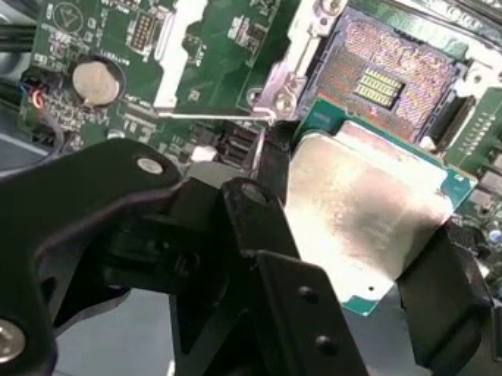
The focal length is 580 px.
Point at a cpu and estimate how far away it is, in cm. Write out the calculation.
Position in the image: (370, 215)
Endpoints: (288, 175), (420, 249)
Span in pixels = sqrt((420 - 288)^2 + (249 - 175)^2) = 151 px
Physical span: about 4.0 cm
Distance from the camera = focal length * physical span / span in pixels = 580 * 4.0 / 151 = 15.4 cm
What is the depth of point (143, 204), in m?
0.10
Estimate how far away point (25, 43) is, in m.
0.26
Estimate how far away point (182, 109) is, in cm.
26.3
